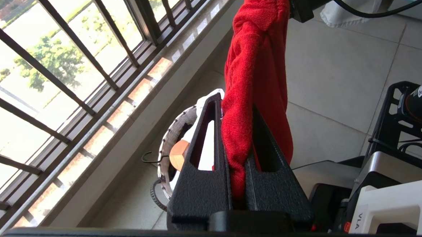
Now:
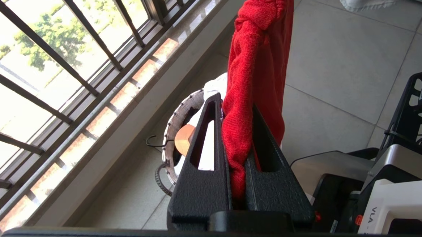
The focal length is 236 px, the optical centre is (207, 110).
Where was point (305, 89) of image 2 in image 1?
[296, 101]
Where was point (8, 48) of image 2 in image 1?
[8, 71]
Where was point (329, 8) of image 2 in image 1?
[316, 24]
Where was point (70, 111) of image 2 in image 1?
[68, 131]
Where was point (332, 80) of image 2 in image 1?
[322, 91]
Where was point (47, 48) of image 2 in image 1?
[43, 70]
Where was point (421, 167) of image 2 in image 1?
[402, 172]
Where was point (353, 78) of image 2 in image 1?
[342, 89]
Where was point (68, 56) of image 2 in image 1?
[68, 76]
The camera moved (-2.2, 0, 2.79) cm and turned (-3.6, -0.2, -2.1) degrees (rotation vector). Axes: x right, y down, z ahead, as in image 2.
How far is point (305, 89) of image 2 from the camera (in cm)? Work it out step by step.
Same point in image 1: (296, 101)
Lens distortion: small
With the camera's turn undone = (296, 101) rotated by (3.6, 0.2, 2.1) degrees = (298, 89)
Shift in x = 298 − 305 = -7 px, too small to triangulate
Depth by eye ≈ 112.3 cm
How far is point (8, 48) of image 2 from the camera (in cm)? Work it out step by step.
Same point in image 1: (8, 71)
Lens distortion: small
With the camera's turn undone = (8, 71) rotated by (3.6, 0.2, 2.1) degrees = (9, 48)
Shift in x = 9 − 8 = 1 px, too small to triangulate
Depth by eye ≈ 59.3 cm
